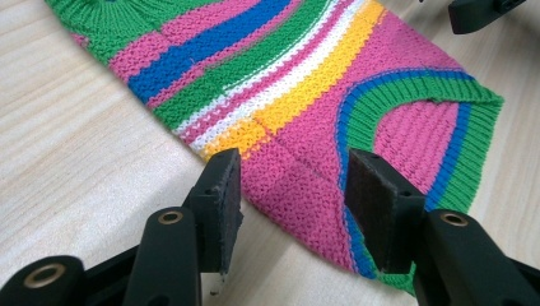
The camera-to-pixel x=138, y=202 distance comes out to 116 millimetres.
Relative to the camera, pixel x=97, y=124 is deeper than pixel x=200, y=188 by 53 millimetres.
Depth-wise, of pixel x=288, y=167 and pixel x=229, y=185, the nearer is pixel x=229, y=185.
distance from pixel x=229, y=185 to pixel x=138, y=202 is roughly 57 millimetres
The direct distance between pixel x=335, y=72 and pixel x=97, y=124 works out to 127 millimetres.
